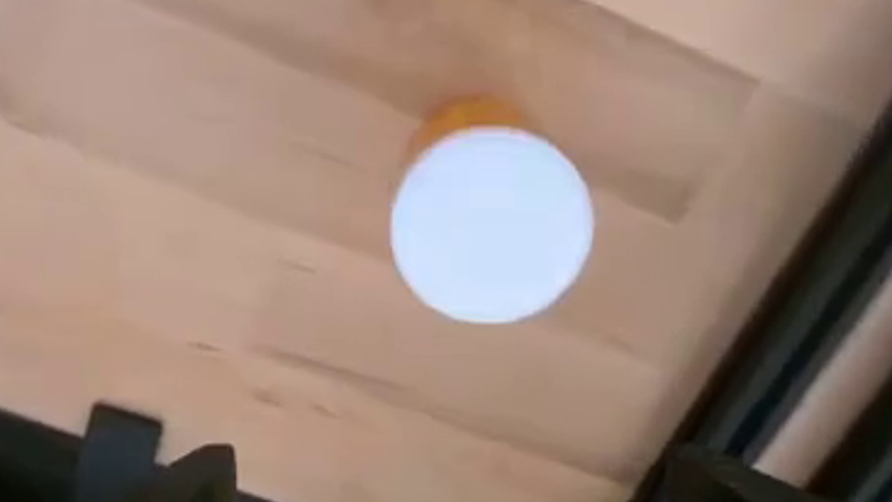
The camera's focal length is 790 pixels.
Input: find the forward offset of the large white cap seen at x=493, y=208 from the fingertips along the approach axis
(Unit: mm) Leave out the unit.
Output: 75
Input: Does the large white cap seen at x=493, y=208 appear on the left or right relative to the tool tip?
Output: right
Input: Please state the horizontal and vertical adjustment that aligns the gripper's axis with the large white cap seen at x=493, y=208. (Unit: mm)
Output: 12 right, then 23 up
